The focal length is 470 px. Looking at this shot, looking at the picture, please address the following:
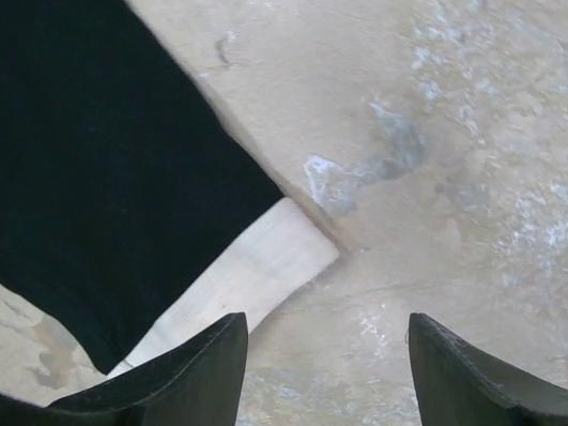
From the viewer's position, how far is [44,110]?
231 millimetres

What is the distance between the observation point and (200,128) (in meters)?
0.217

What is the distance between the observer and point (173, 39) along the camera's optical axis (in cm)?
21.6

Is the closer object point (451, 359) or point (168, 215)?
point (451, 359)

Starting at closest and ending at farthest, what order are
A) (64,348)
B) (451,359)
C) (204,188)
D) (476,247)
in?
(451,359) → (476,247) → (204,188) → (64,348)

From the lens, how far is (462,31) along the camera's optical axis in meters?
0.185

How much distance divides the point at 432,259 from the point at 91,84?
0.177m

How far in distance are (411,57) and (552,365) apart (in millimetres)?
153

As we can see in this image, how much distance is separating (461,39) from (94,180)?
18.1cm

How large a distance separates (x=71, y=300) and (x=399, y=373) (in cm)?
17.1

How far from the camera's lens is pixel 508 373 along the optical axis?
8.7cm

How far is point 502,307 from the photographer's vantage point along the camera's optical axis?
0.202m

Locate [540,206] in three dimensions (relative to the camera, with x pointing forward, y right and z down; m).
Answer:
(0.189, 0.111, -0.003)

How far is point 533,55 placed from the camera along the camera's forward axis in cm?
17.9

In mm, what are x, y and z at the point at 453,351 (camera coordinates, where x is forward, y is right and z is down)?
(99, 37, 30)

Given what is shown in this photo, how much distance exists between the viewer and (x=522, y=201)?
19.1cm

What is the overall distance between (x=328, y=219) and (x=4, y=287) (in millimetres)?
180

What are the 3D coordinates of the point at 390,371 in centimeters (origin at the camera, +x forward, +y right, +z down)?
(22.1, 5.2, 7.7)

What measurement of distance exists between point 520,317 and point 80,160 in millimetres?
219

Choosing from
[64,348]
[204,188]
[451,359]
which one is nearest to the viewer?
[451,359]

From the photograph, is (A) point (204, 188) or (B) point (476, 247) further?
(A) point (204, 188)

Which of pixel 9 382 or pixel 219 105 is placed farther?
pixel 9 382

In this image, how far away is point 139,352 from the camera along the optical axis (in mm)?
246
